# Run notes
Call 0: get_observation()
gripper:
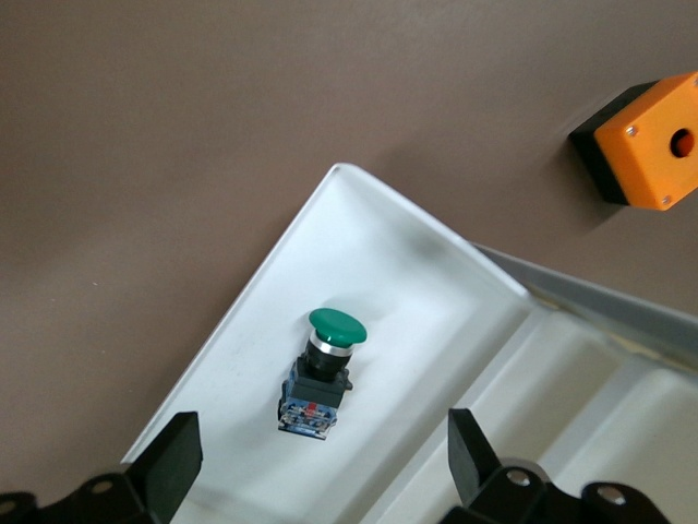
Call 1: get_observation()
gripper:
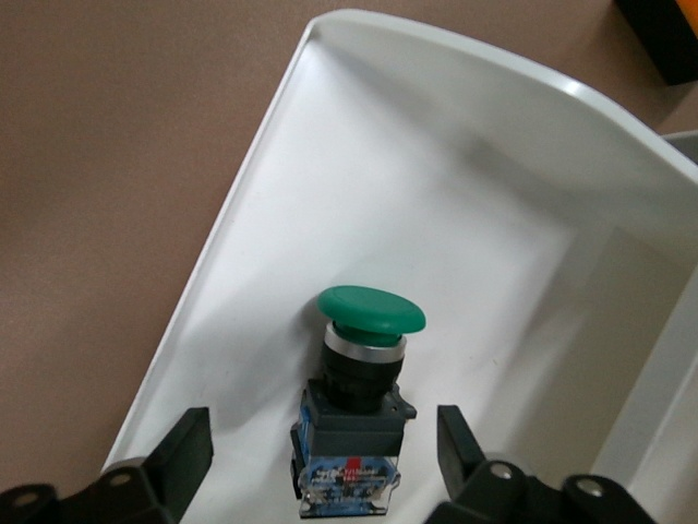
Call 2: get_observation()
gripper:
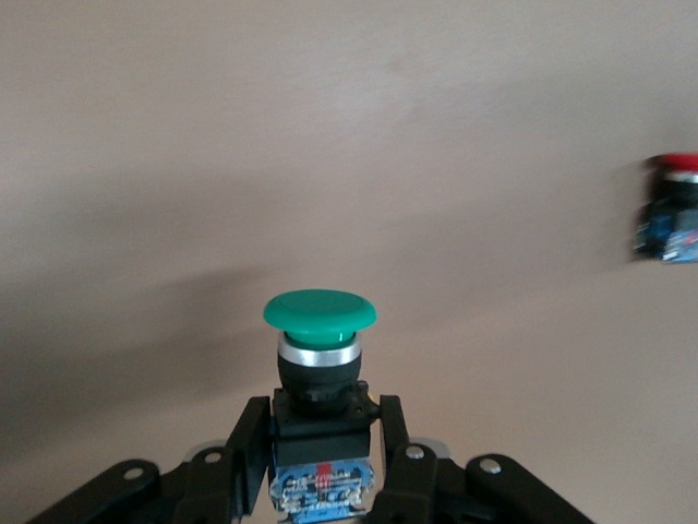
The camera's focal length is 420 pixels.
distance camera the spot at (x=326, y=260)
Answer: 10.8 in
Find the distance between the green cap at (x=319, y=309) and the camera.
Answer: 5.6 in
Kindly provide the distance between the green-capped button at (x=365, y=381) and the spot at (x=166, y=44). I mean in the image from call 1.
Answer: 7.4 in
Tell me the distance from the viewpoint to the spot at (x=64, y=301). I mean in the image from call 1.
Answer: 8.5 in
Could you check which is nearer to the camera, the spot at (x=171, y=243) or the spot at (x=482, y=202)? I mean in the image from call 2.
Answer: the spot at (x=171, y=243)
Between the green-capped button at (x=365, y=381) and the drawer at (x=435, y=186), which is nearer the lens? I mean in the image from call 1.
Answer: the green-capped button
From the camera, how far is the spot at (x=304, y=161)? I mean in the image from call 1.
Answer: 5.8 in
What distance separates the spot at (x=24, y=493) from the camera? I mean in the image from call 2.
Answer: 10.6 in
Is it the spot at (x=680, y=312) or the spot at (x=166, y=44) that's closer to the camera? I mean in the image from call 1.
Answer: the spot at (x=680, y=312)
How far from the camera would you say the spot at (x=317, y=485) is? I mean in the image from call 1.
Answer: 5.6 in
